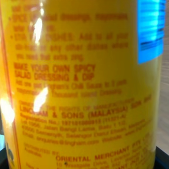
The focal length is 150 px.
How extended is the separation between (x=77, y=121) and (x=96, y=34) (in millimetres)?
26

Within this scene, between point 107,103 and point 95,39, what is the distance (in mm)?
20

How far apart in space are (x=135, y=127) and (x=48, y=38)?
0.138 feet

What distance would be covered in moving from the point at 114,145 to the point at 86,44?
34 mm

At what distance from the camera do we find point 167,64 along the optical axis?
0.771 ft

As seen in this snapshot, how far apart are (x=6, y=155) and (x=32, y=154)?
0.019 meters

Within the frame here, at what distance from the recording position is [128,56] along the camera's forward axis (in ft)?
0.155

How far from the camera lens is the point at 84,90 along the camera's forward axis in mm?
45

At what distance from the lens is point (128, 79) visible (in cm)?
4.9

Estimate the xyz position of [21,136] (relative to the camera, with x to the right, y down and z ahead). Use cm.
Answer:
(-2.2, 1.8, 5.3)

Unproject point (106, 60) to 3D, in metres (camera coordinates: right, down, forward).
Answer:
(0.007, -0.007, 0.045)

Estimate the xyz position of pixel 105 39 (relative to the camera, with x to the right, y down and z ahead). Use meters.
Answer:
(0.006, -0.013, 0.044)

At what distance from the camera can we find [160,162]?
62 millimetres

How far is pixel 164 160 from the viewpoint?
0.062m

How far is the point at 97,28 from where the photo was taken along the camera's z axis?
42 millimetres

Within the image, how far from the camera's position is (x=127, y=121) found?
2.04 inches

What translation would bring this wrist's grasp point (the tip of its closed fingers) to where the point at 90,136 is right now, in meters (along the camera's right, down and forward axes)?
(0.003, -0.018, -0.046)

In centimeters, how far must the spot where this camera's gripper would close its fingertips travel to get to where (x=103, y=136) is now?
4.9

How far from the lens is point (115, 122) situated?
0.050 metres

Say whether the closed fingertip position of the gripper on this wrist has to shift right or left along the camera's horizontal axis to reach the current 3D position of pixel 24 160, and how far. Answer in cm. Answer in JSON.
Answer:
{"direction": "left", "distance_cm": 2.1}
